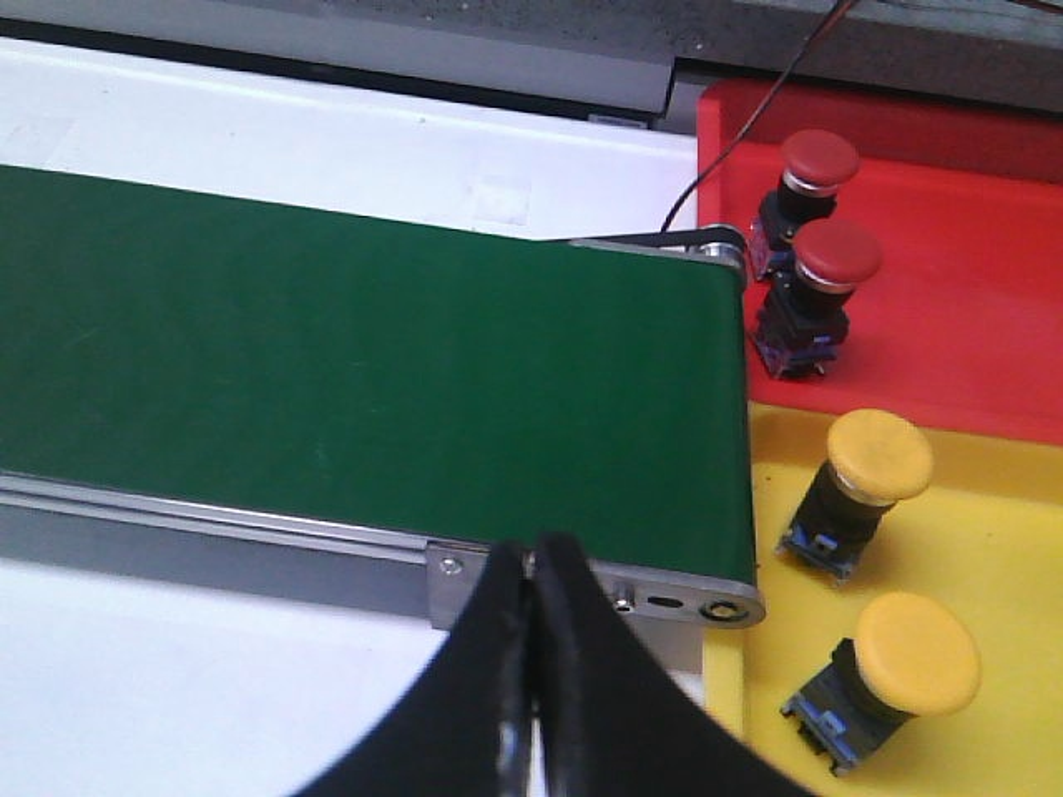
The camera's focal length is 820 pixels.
Operator: To grasp the red button near (818, 156), what opening width is needed, in centimeters?
Robot: 3 cm
Operator: How far does the yellow plastic tray near (975, 543) lie from the point of view of this shot, in centimeters?
Robot: 36 cm
Operator: Checking: how far is the yellow button near (917, 655) from my camera right now, in centimeters?
Robot: 24 cm
